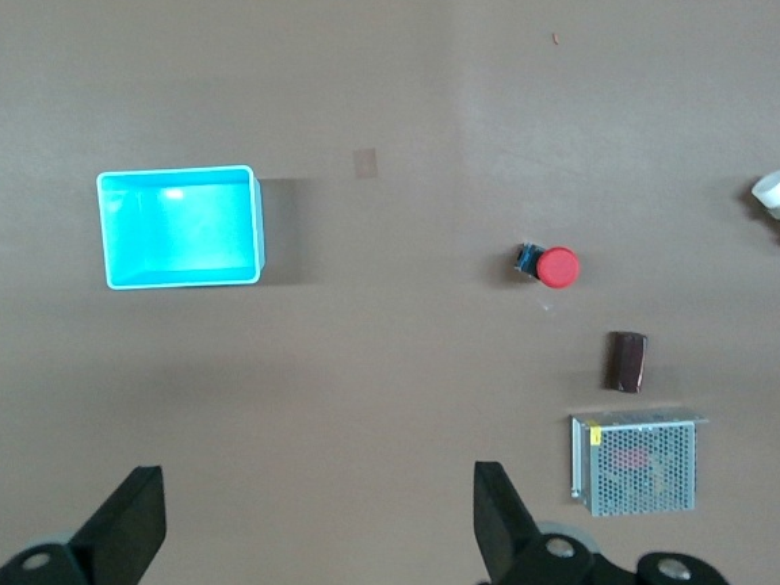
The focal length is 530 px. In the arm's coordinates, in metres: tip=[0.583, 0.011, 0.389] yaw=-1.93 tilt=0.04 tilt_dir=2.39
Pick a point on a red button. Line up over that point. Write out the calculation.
Red button: at (557, 264)
Going straight down, the gripper lands at: (351, 289)
Gap right in the image ~ 0.194 m
Gap up in the image ~ 0.030 m
Image right, in the arm's axes = (cos(yaw), sin(yaw)) = (cos(-1.93), sin(-1.93)) = (-0.352, -0.936)
Image up, in the arm's axes = (-sin(yaw), cos(yaw)) = (0.936, -0.352)
Move = gap right * image right + gap up * image up = 0.194 * (-0.352, -0.936) + 0.030 * (0.936, -0.352) = (-0.040, -0.192) m
Goal = tip + move = (0.583, 0.011) + (-0.040, -0.192) = (0.543, -0.181) m
Distance to move = sqrt((-0.040)**2 + (-0.192)**2) = 0.196 m
Lined up before the move (within 0.02 m)? 0.196 >= 0.02, so no
